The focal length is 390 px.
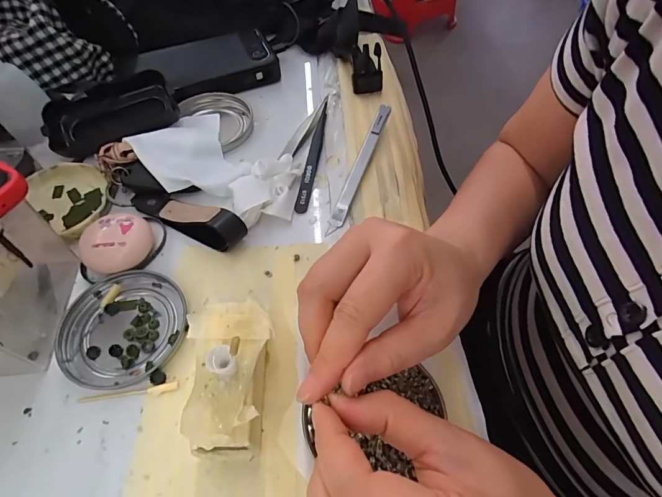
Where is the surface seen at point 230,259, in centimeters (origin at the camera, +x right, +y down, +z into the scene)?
(-7.5, 0.9, 29.1)

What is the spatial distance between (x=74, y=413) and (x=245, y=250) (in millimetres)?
145

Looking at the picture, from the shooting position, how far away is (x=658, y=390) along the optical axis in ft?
0.609

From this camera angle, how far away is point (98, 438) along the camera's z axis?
224 millimetres

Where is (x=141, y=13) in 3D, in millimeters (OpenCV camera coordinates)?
(-206, -255, 425)

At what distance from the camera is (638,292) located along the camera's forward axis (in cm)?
19.7

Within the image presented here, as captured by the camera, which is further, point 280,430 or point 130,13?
point 130,13

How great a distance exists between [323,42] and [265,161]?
0.201 meters

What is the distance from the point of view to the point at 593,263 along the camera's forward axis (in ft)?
0.714

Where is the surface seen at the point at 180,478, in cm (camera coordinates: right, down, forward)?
(-8.2, 12.5, 21.2)

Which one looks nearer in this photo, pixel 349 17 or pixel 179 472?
pixel 179 472

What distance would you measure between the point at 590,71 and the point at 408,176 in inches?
5.52

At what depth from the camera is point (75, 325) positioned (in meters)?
0.261

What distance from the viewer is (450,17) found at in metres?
2.024

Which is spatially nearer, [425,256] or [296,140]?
[425,256]

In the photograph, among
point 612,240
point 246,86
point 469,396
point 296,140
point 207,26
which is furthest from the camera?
point 207,26

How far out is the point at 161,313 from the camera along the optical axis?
266 mm

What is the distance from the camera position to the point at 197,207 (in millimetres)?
299

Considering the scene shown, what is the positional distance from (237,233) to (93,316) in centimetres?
11.1

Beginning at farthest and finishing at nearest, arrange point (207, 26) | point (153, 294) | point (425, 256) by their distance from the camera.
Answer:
point (207, 26) → point (153, 294) → point (425, 256)

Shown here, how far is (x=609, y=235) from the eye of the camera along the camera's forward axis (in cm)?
21.0

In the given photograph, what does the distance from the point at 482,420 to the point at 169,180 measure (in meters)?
0.277

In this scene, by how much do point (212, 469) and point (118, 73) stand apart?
38.6 centimetres
